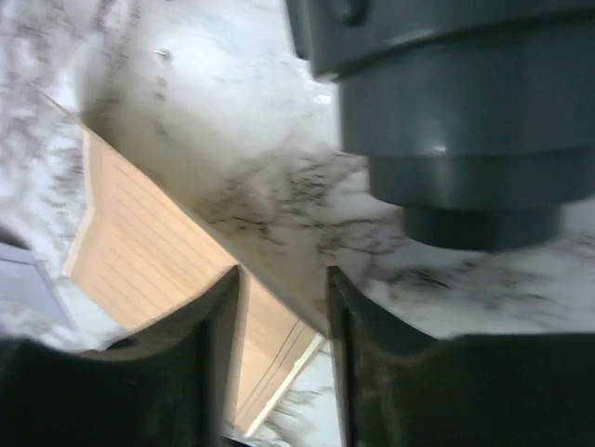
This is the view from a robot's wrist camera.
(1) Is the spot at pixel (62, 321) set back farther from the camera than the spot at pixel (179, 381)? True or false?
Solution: True
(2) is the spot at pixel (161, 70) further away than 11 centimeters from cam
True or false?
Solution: True
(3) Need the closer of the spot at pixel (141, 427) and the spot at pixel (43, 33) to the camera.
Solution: The spot at pixel (141, 427)
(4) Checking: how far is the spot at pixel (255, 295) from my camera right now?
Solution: 19.3 centimeters
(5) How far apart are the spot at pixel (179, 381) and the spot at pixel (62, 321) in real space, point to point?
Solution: 46.3 centimeters
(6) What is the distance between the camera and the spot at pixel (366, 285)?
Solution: 15.5 centimeters
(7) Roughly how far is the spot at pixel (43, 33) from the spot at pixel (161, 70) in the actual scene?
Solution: 9.2 centimeters
